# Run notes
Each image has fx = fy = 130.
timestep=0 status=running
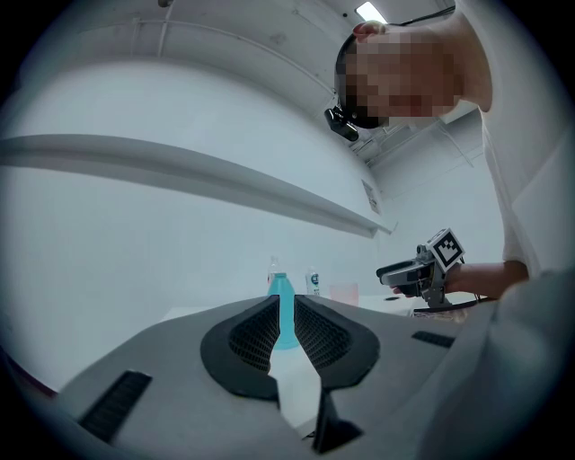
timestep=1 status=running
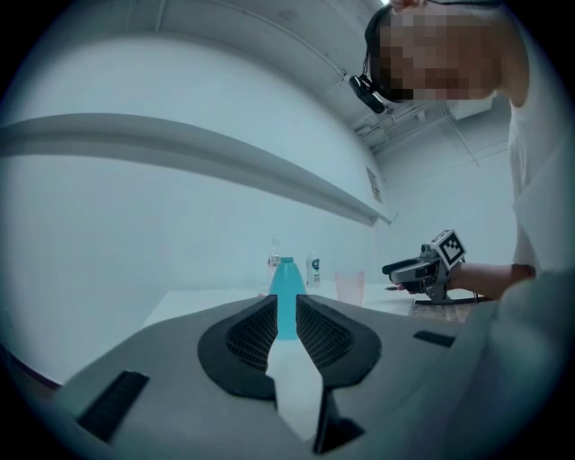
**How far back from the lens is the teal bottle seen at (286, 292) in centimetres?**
22.0

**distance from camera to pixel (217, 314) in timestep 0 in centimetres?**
7.0

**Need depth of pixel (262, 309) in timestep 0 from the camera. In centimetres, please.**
8.4

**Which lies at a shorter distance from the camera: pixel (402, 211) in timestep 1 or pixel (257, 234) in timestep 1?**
pixel (257, 234) in timestep 1

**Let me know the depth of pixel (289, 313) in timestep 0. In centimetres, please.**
22.7

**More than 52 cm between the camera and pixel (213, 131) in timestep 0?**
Yes

